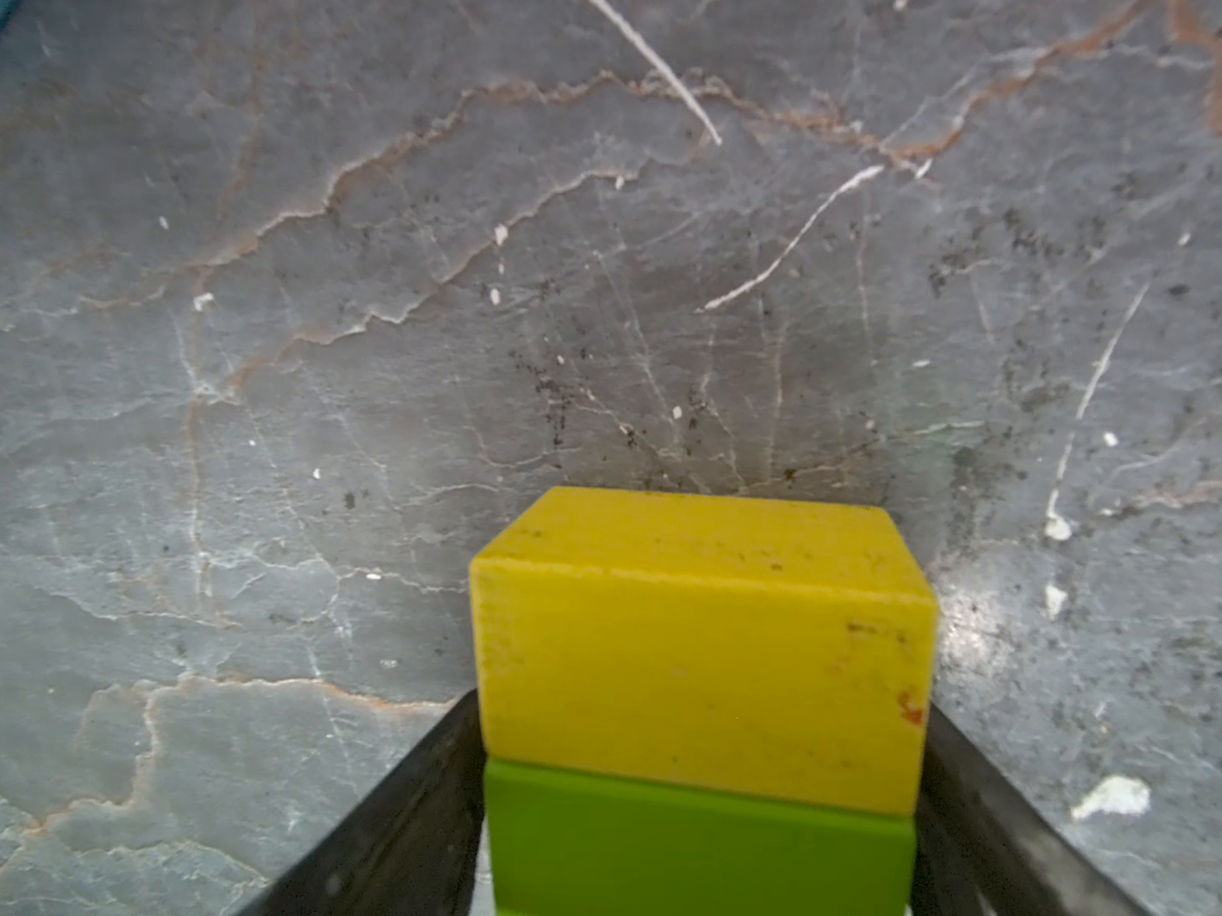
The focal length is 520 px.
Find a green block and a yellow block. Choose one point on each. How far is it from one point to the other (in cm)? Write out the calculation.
Green block: at (697, 839), depth ≈ 7.0 cm
Yellow block: at (701, 629), depth ≈ 6.5 cm
Gap across the image ≈ 2.8 cm
Depth gap = 7.0 - 6.5 = 0.5 cm
Distance = √(gap across the image² + depth gap²) = √(2.8² + 0.5²) = 2.8 cm
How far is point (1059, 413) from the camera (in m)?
0.081
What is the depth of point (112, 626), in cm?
12.0
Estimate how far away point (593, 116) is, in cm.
8.2
